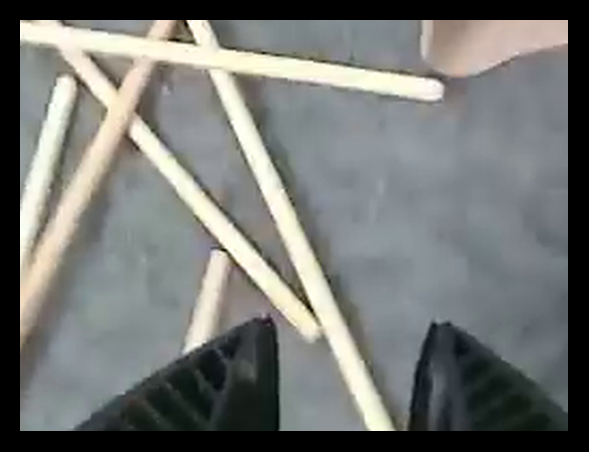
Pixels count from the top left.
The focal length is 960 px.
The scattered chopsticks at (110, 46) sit 28 cm from the camera.
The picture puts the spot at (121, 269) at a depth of 26 cm.
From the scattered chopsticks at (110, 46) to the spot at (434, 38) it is 9 cm.
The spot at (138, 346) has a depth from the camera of 25 cm.
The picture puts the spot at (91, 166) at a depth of 27 cm.
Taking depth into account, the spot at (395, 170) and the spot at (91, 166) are 8 cm apart.
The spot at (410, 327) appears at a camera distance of 24 cm.
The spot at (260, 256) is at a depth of 25 cm.
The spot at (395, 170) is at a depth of 26 cm.
